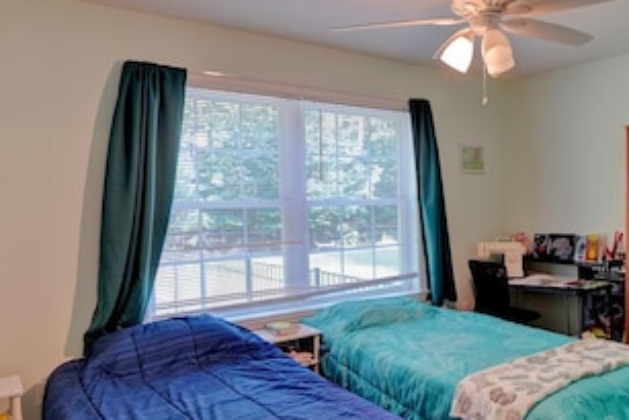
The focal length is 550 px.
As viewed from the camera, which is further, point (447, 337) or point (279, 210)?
point (279, 210)

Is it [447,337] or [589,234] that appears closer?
[447,337]

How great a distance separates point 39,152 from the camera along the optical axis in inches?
131

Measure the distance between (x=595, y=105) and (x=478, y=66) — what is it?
39.6 inches

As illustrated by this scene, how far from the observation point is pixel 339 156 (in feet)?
13.6

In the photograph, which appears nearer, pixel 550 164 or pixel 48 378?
pixel 48 378

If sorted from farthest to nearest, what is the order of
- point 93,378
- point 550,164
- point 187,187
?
point 550,164 → point 187,187 → point 93,378

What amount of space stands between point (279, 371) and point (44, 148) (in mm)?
1728

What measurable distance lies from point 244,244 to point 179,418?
1.57 m

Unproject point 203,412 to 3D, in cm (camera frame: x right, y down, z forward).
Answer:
(-43, 85, 246)

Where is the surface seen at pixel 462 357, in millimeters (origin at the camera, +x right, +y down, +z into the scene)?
(784, 780, 2769)

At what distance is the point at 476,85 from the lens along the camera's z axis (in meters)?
4.70

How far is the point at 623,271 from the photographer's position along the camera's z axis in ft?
12.1

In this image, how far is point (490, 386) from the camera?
234 cm

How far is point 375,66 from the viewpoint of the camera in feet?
13.8

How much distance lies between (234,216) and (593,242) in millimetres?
2727

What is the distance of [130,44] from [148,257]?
4.04ft

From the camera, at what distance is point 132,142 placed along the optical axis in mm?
3406

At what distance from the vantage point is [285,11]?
3301 millimetres

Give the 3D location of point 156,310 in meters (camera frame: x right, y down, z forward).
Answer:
(-0.90, 0.61, 3.65)

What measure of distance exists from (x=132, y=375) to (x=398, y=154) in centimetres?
246

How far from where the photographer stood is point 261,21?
3531mm

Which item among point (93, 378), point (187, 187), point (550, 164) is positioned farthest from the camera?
point (550, 164)
